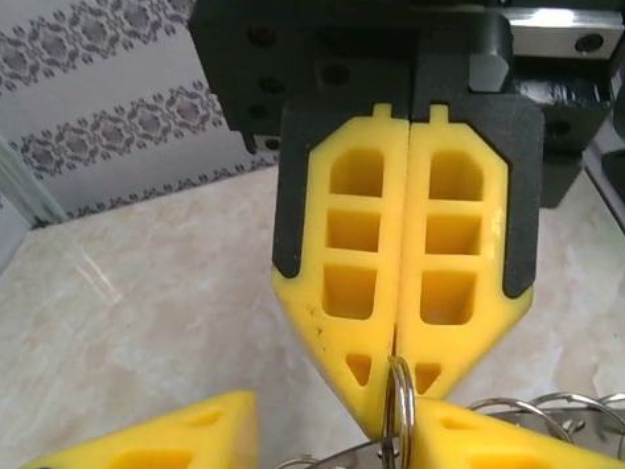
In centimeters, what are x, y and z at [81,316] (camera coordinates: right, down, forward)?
(-24.8, 8.8, 56.5)

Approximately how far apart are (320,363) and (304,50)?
0.227ft

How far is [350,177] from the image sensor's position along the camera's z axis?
0.111 meters

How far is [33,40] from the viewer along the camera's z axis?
2.138 ft

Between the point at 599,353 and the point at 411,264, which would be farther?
the point at 599,353

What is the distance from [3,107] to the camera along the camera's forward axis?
0.718 meters

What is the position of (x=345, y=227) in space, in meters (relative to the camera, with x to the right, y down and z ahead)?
(0.007, -0.001, 0.107)

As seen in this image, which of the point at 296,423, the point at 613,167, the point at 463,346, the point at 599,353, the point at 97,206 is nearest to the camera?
the point at 463,346

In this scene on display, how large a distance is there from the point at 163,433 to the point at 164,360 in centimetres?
42.2

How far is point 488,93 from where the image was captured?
10.5cm

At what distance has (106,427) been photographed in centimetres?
43.7

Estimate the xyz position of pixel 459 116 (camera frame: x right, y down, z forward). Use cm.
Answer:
(3.0, -2.4, 10.4)

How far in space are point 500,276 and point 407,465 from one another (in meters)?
0.038

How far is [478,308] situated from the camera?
3.84 inches

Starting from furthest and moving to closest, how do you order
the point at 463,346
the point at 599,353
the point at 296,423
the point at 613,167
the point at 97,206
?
1. the point at 97,206
2. the point at 613,167
3. the point at 296,423
4. the point at 599,353
5. the point at 463,346

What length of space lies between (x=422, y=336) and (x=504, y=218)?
0.091 feet

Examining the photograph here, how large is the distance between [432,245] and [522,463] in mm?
47

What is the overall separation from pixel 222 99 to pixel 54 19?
61.6cm

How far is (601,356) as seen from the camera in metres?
0.336

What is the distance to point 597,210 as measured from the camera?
42.8cm

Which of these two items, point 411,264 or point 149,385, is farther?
point 149,385

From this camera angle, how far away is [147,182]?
787mm

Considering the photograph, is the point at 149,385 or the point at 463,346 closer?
the point at 463,346
